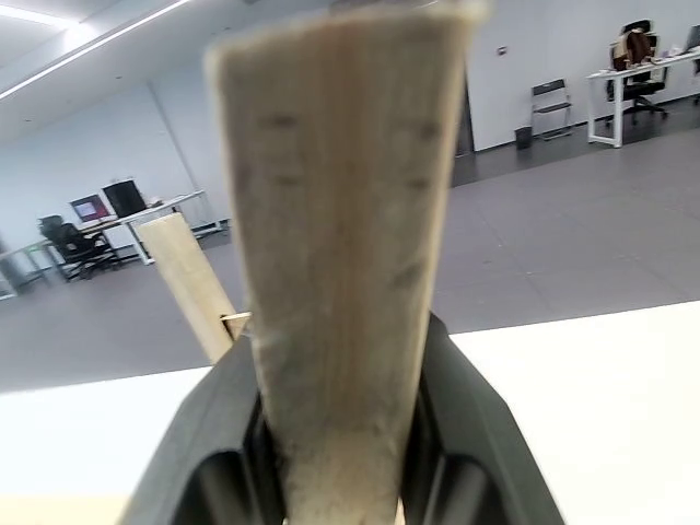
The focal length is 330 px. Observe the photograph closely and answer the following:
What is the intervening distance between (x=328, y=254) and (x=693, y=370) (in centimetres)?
38.1

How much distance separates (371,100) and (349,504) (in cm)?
7.1

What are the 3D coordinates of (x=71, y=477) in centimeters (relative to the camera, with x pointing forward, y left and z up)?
(36.4, 30.7, -21.7)

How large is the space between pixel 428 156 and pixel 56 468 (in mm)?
543

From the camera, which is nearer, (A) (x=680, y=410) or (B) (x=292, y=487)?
(B) (x=292, y=487)

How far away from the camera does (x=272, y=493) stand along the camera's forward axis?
62 millimetres

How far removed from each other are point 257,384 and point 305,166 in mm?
39

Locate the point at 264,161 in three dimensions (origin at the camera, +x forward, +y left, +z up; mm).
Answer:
(43, 11, 16)

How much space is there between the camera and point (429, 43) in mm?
38

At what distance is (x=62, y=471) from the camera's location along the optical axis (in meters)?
0.375

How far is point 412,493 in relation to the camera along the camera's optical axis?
6.2 cm

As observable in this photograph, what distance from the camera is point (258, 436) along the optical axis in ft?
0.185

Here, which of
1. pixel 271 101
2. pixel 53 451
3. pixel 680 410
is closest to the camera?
pixel 271 101

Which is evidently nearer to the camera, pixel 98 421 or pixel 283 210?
pixel 283 210

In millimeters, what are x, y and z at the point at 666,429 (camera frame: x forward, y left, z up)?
(241, -234, -109)

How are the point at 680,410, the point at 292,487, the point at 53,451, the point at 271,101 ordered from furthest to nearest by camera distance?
the point at 53,451, the point at 680,410, the point at 292,487, the point at 271,101

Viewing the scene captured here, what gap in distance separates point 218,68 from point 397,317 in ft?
0.136

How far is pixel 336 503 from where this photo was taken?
0.066 meters

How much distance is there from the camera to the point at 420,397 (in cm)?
6.0

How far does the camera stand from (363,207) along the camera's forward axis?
4.6cm

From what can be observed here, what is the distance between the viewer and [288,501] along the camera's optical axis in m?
0.065

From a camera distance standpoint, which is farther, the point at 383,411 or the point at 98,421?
the point at 98,421
